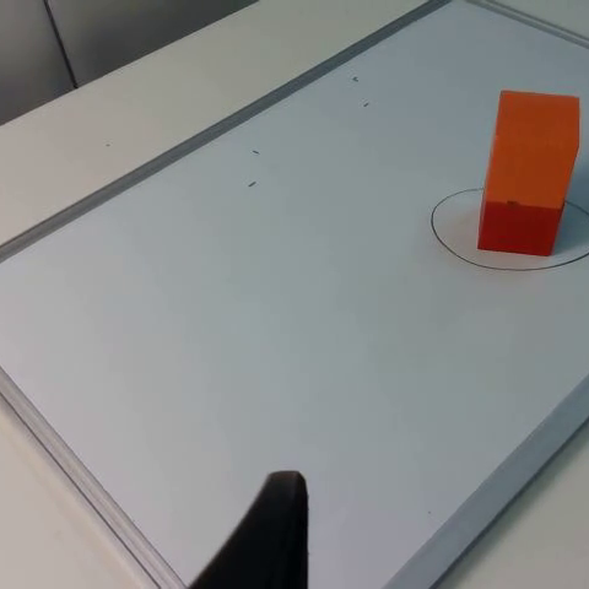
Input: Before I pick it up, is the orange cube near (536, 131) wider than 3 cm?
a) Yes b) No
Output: a
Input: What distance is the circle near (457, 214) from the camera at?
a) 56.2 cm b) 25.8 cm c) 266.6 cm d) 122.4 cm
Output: a
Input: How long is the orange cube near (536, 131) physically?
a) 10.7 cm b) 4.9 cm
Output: a
